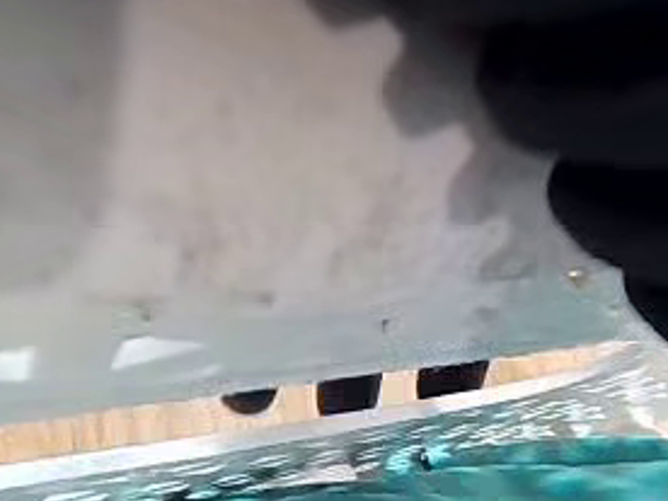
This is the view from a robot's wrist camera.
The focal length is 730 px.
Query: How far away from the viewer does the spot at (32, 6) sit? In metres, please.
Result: 0.054
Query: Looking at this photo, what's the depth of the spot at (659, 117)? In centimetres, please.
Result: 5.0
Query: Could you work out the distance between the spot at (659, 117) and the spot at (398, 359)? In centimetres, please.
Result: 4.8
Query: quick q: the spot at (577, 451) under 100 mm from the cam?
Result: no
